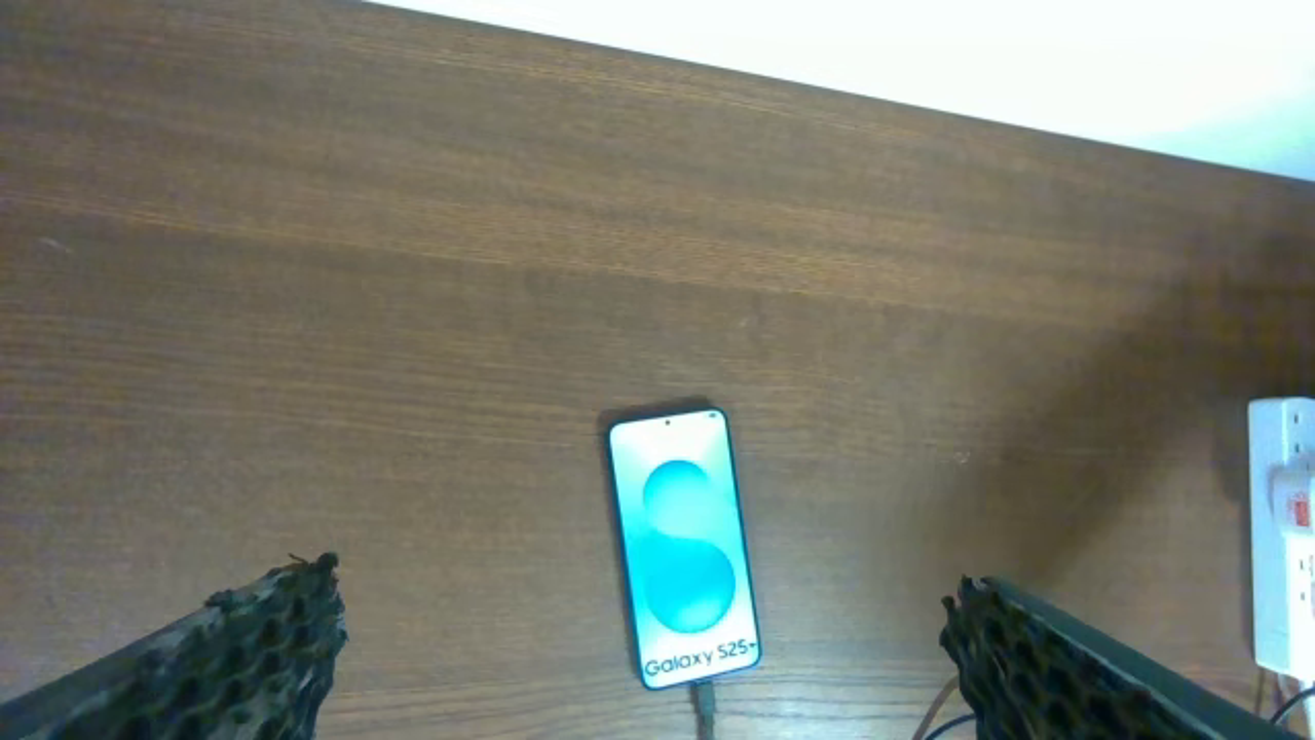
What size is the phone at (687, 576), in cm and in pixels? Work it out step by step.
Physical size ~ 15.4 cm
Opposite edges: (665, 416), (702, 676)
Apparent size = sqrt((702 - 665)**2 + (676 - 416)**2) = 263 px
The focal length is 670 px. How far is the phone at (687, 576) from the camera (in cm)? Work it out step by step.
Distance from the camera = focal length * physical size / apparent size = 670 * 15.4 / 263 = 39.2 cm
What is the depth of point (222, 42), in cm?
37.0
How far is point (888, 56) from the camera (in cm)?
43.4
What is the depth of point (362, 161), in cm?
38.3
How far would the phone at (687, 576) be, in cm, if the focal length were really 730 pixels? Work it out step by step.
Distance from the camera = focal length * physical size / apparent size = 730 * 15.4 / 263 = 42.7 cm
